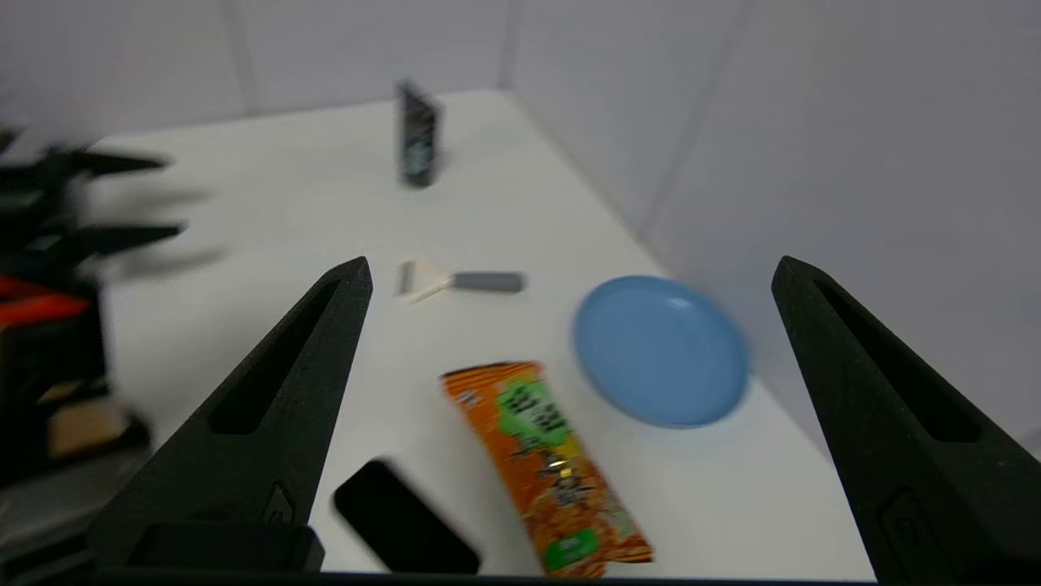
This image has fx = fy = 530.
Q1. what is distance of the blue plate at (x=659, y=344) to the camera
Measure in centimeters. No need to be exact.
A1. roughly 61 cm

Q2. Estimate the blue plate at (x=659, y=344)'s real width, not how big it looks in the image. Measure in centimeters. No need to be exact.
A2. roughly 20 cm

